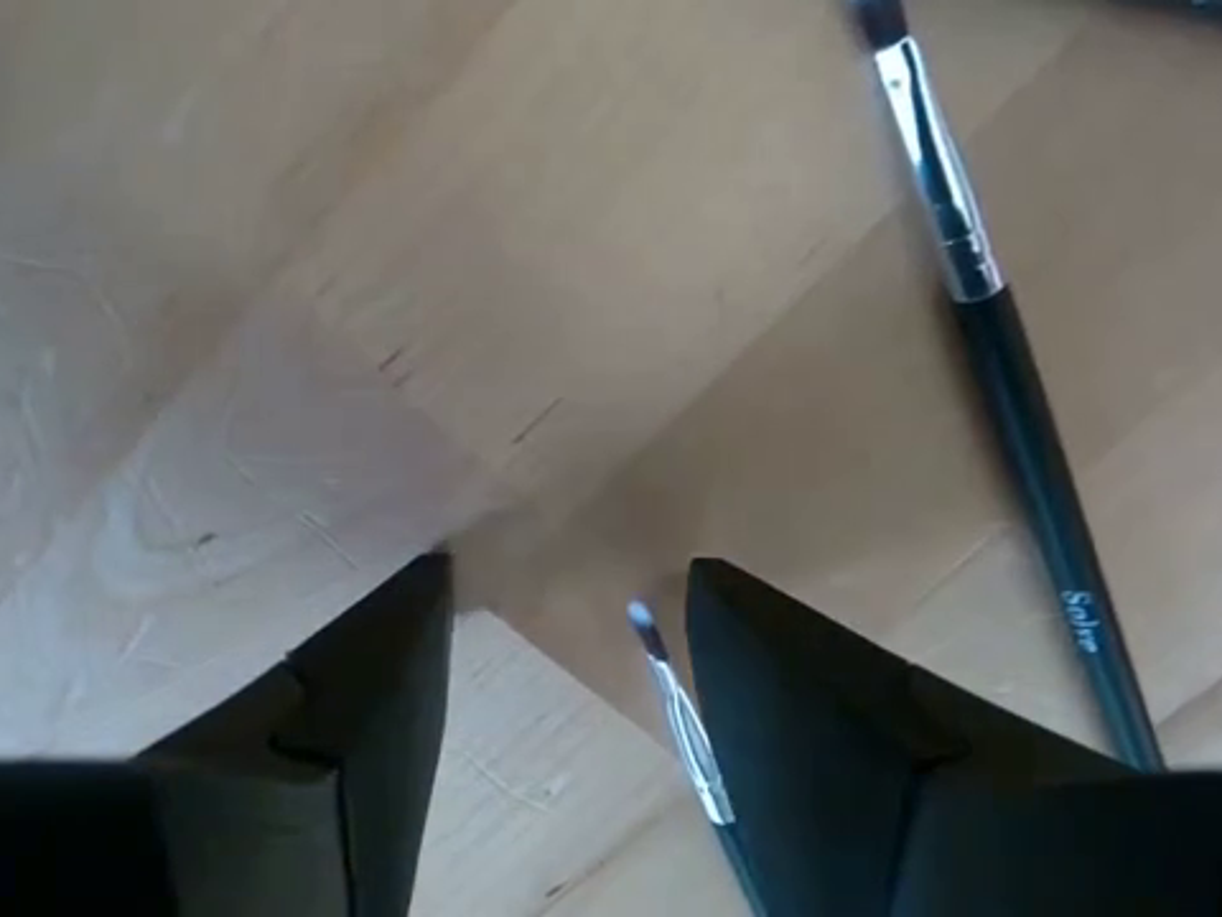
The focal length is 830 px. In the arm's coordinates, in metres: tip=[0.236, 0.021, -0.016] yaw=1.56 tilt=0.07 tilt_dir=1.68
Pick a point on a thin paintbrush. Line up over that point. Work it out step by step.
Thin paintbrush: pixel (681, 727)
Going straight down, the gripper lands at: (578, 588)
Offset right in the picture ≈ 0.015 m
Offset up in the picture ≈ -0.023 m
Picture right, in the arm's axes = (cos(yaw), sin(yaw)) = (cos(1.56), sin(1.56)) = (0.011, 1.000)
Picture up, in the arm's axes = (-sin(yaw), cos(yaw)) = (-1.000, 0.011)
Move = offset right × picture right + offset up × picture up = 0.015 × (0.011, 1.000) + (-0.023) × (-1.000, 0.011) = (0.023, 0.015) m
New position = tip + move = (0.236, 0.021) + (0.023, 0.015) = (0.259, 0.036) m
Length of the move = √(0.023² + 0.015²) = 0.027 m
Already lined up (within 0.02 m)? 0.027 ≥ 0.02, so no
